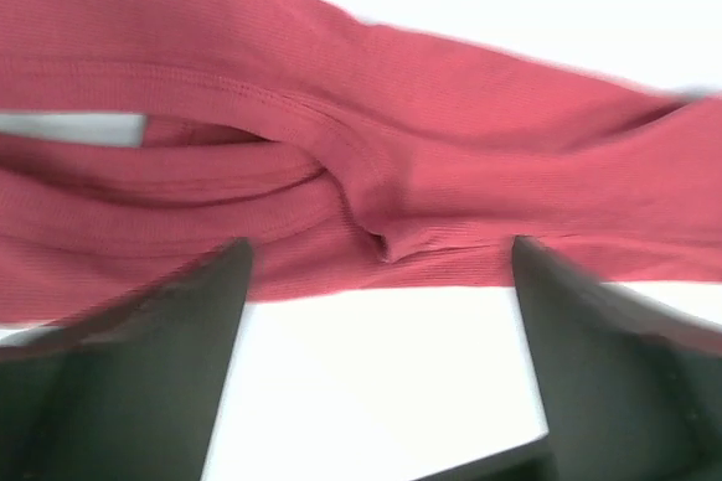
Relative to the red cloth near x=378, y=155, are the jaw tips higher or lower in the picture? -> lower
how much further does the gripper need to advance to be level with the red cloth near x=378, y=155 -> 72 mm
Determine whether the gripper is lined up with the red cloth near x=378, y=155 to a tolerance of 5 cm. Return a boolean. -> true
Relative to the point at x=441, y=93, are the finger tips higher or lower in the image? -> lower
